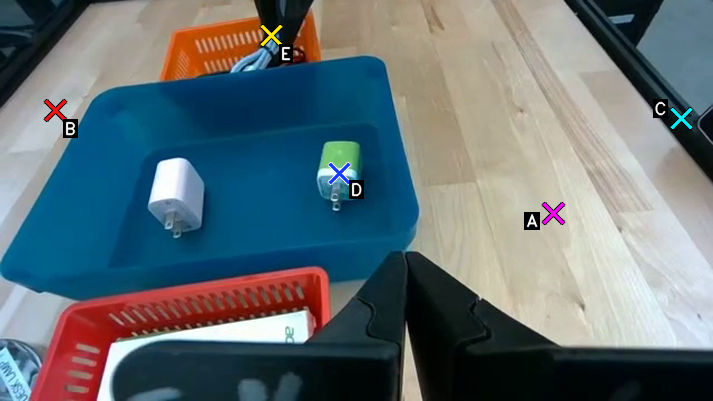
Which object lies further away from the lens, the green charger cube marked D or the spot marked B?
the spot marked B
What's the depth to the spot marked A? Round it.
11 inches
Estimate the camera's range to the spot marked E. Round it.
14 inches
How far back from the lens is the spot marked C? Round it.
13 inches
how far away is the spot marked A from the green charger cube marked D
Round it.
7 inches
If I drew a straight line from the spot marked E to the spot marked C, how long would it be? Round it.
15 inches
